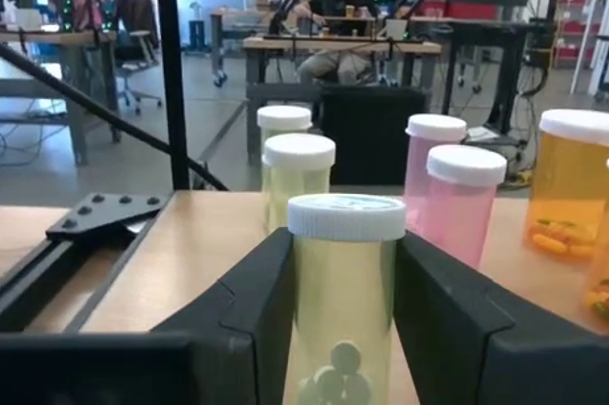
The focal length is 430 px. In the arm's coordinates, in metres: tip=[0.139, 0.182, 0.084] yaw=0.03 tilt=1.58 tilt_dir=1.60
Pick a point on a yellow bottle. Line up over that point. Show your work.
Yellow bottle: pixel (344, 293)
Spot straight below the gripper: (341, 246)
Gap right in the picture: about -0.001 m
Gap up in the picture: about -0.017 m
Picture right, in the arm's axes = (cos(yaw), sin(yaw)) = (cos(0.03), sin(0.03)) = (1.000, 0.030)
Picture up, in the arm's axes = (-sin(yaw), cos(yaw)) = (-0.030, 1.000)
Move = gap right * picture right + gap up * picture up = -0.001 * (1.000, 0.030) + (-0.017) * (-0.030, 1.000) = (0.000, -0.017) m
New position = tip + move = (0.139, 0.182) + (0.000, -0.017) = (0.139, 0.165) m
Length of the move = sqrt(0.000^2 + (-0.017)^2) = 0.017 m
Already lined up (within 0.02 m)? 0.017 < 0.02, so yes
